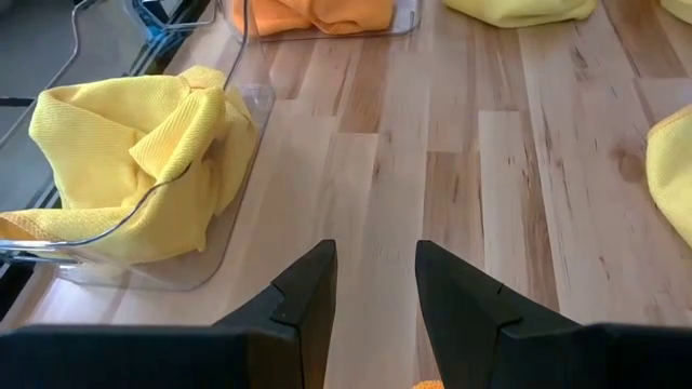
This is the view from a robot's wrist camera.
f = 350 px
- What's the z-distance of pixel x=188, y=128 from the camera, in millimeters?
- That's 216mm.
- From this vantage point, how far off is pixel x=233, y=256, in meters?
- It's 0.271m away.
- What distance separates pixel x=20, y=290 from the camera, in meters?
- Estimated at 0.280m.
